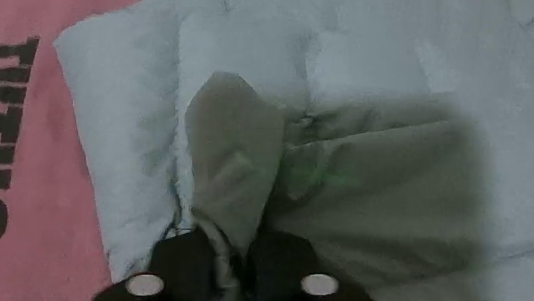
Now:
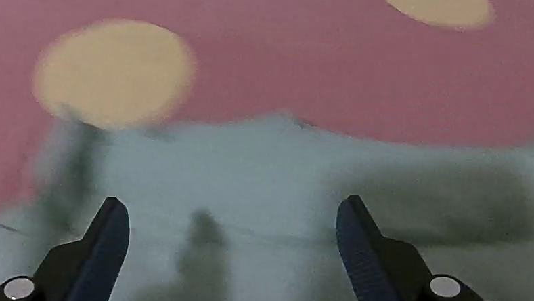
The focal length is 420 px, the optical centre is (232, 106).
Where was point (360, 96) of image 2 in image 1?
out of view
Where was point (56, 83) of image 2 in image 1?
out of view
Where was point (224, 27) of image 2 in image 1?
out of view
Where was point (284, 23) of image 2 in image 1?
out of view
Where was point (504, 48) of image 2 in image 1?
out of view
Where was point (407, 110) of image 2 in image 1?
out of view
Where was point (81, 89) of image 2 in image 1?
out of view
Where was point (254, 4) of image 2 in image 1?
out of view
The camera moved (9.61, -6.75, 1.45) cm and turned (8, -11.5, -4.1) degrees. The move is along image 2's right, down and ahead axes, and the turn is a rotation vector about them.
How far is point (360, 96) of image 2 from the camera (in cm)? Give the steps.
Same point in image 1: out of view, so can't triangulate
Estimated depth: about 25.0 cm
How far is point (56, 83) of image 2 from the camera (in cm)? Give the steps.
Same point in image 1: out of view, so can't triangulate
Estimated depth: about 26.6 cm
